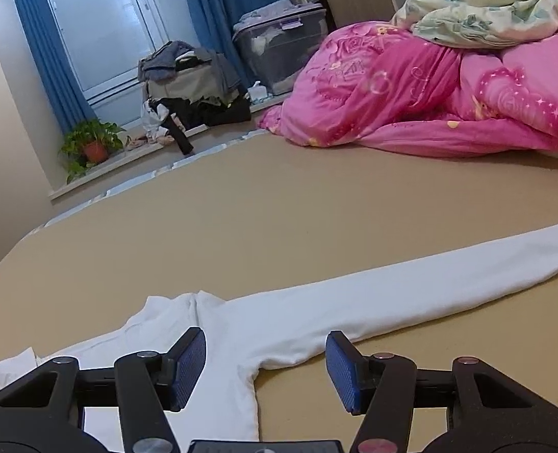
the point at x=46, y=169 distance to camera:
192cm
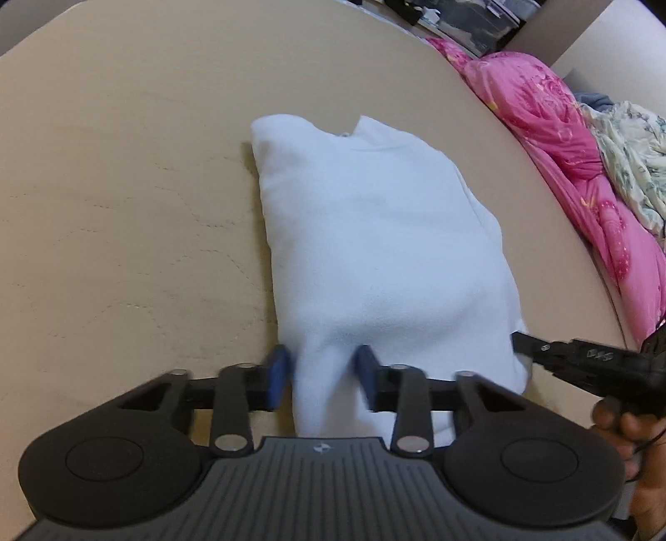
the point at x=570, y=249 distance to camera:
60cm
